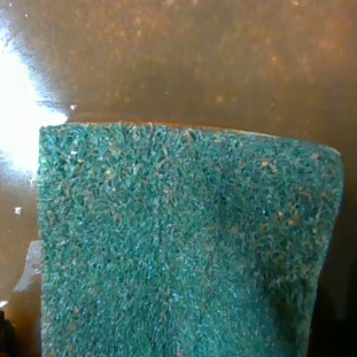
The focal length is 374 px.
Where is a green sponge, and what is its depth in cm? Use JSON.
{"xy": [182, 264], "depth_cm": 7.7}
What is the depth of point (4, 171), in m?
0.09
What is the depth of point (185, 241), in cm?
7.6
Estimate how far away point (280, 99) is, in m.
0.09
